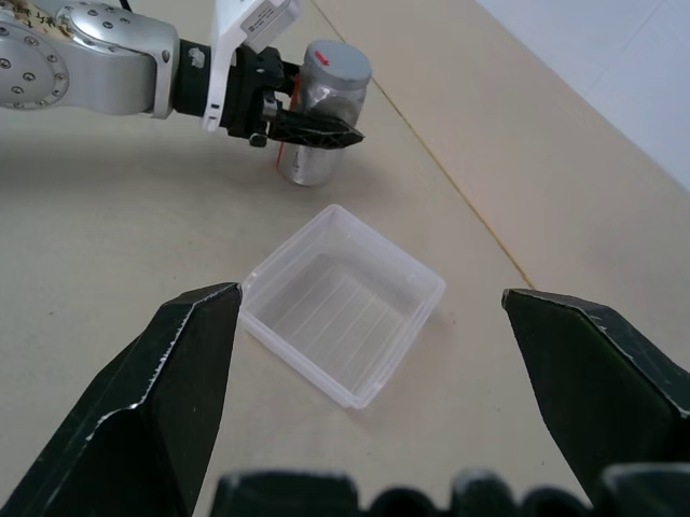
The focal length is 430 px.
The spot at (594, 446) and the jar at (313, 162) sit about 30 cm from each other.
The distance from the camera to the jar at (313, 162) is 35 cm.
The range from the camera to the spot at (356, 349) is 29 cm.
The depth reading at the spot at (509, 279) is 37 cm.
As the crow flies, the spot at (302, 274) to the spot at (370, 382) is 9 cm.
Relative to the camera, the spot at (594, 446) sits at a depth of 7 cm.
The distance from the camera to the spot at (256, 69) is 28 cm.
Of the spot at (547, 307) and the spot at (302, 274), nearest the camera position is the spot at (547, 307).
